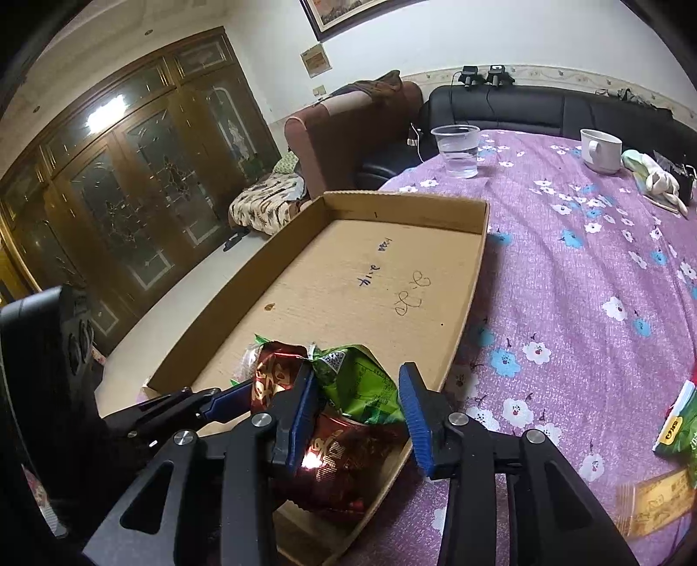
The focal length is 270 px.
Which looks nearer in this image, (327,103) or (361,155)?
(327,103)

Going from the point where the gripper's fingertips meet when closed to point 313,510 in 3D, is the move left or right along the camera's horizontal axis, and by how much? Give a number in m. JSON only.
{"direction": "left", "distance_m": 0.023}

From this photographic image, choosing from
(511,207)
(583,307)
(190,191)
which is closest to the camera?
(583,307)

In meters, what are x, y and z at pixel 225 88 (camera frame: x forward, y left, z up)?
(2.073, 1.500, 2.427)

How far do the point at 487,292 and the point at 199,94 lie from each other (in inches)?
132.23

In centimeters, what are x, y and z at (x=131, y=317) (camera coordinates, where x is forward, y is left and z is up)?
(214.6, 242.6, -19.4)

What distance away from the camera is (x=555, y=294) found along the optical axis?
0.551 feet

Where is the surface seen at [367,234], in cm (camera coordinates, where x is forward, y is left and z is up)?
(29.4, -1.4, 7.3)

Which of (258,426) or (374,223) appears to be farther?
(374,223)

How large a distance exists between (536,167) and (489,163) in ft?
0.277

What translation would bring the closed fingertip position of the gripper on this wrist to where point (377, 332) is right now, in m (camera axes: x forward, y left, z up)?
(0.067, -0.015, 0.012)

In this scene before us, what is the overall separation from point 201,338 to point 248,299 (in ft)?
0.214

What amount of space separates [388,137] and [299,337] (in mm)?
1479

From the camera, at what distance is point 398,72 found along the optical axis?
111.0cm

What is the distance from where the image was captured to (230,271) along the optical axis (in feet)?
7.106

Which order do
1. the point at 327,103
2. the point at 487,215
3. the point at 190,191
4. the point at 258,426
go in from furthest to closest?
the point at 190,191
the point at 327,103
the point at 487,215
the point at 258,426

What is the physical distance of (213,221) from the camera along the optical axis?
2640mm

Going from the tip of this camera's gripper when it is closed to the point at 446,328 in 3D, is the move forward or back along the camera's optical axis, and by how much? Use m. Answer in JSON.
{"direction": "forward", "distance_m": 0.055}

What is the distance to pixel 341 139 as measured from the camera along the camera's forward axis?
45.86 inches

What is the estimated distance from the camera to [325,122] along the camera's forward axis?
106.8cm

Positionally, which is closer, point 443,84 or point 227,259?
point 443,84

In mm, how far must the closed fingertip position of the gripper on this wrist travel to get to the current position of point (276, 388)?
49

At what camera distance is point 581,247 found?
0.187 metres

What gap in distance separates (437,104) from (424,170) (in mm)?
1299

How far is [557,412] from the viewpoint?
0.115 metres

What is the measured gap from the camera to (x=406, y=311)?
203mm

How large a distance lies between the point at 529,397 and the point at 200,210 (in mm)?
3155
